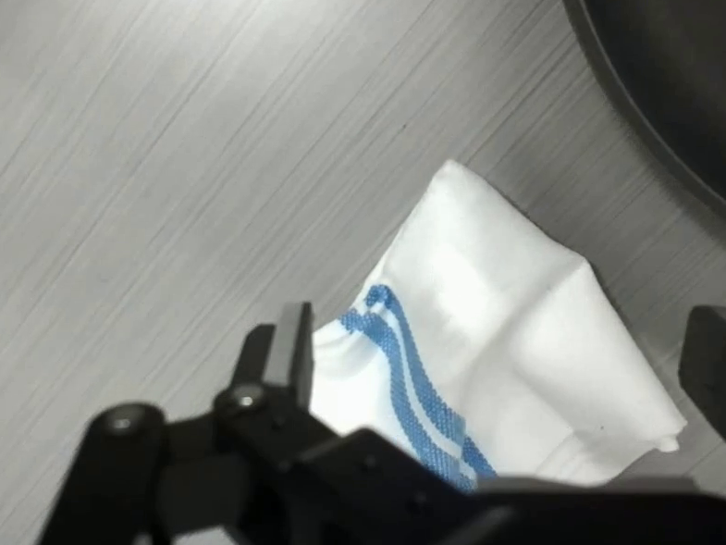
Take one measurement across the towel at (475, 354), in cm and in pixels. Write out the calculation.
Real span: about 13.9 cm
Endpoints: (369, 274), (626, 468)
Span in pixels = sqrt((626 - 369)^2 + (468 - 274)^2) = 322 px
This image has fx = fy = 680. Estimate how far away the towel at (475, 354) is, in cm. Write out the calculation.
Distance = focal length * real span / span in pixels = 680 * 13.9 / 322 = 29.4 cm
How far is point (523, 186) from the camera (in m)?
0.279
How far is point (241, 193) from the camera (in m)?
0.290
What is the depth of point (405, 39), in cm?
26.8
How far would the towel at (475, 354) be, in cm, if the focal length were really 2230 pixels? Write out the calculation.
Distance = focal length * real span / span in pixels = 2230 * 13.9 / 322 = 96.3 cm
